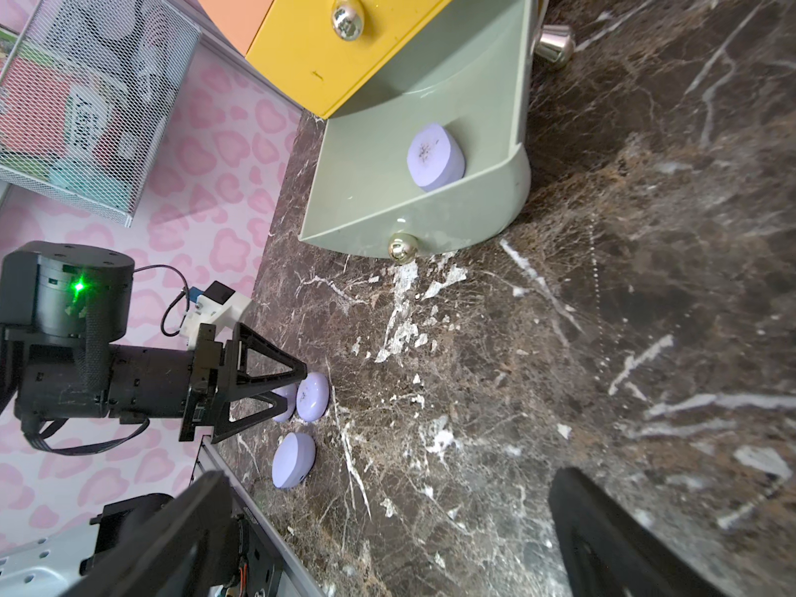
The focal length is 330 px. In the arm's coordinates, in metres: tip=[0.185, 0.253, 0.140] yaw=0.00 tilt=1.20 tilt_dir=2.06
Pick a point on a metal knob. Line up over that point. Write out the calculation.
Metal knob: pixel (344, 23)
Going straight down, the gripper lands at: (584, 495)
Offset right in the picture: about -0.022 m
Offset up in the picture: about 0.249 m
Picture right, in the arm's axes = (cos(yaw), sin(yaw)) = (cos(0.00), sin(0.00)) = (1.000, 0.000)
Picture up, in the arm's axes = (-sin(yaw), cos(yaw)) = (0.000, 1.000)
Move = offset right * picture right + offset up * picture up = -0.022 * (1.000, 0.000) + 0.249 * (0.000, 1.000) = (-0.022, 0.249) m
Goal = tip + move = (0.185, 0.253) + (-0.022, 0.249) = (0.163, 0.502) m
Distance to move = sqrt((-0.022)^2 + 0.249^2) = 0.250 m
Lined up to begin with (within 0.02 m)? 0.250 >= 0.02, so no
